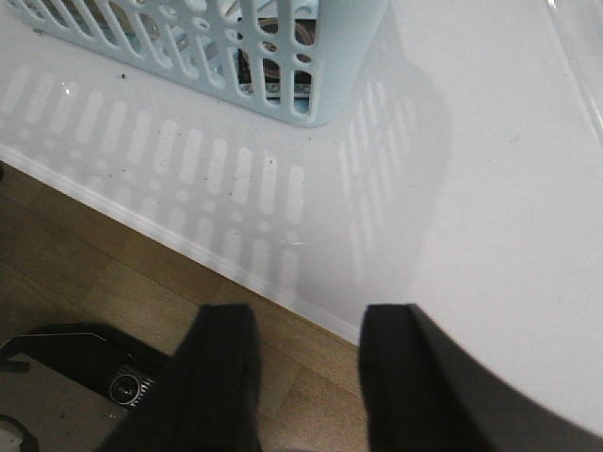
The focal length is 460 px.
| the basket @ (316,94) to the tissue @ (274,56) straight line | 4 centimeters |
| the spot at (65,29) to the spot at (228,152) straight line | 14 centimeters |
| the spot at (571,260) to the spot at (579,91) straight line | 14 centimeters |
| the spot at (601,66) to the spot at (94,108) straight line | 39 centimeters |
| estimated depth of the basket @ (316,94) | 28 centimeters |
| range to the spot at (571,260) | 32 centimeters |
